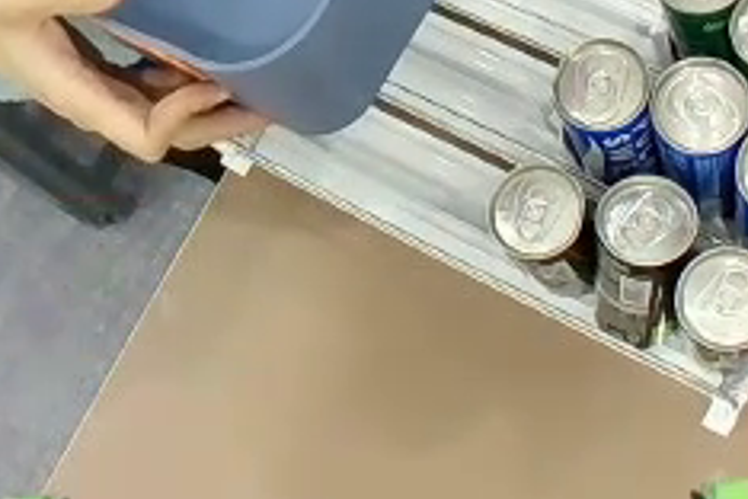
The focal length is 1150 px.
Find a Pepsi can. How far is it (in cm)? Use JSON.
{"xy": [605, 81], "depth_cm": 58.4}
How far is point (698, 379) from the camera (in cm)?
65.1
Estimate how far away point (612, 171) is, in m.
0.619
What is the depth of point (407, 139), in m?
0.753
